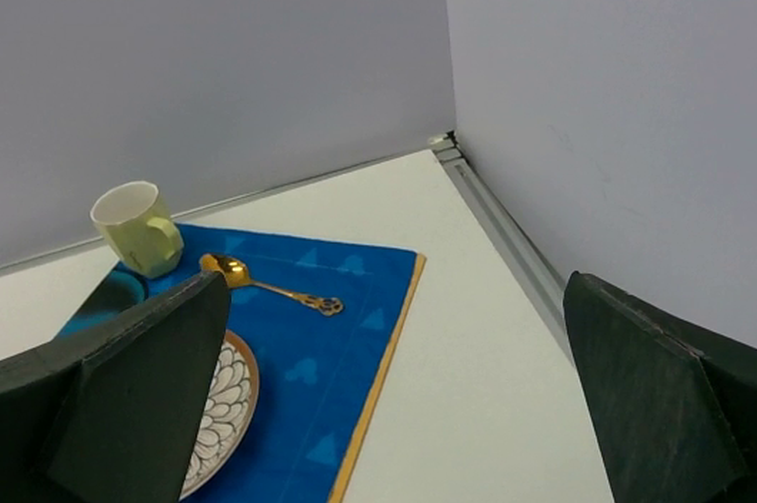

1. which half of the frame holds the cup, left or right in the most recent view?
Left
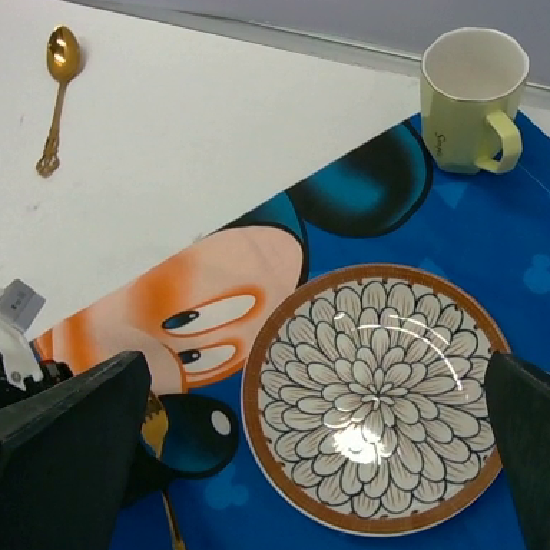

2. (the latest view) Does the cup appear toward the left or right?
Right
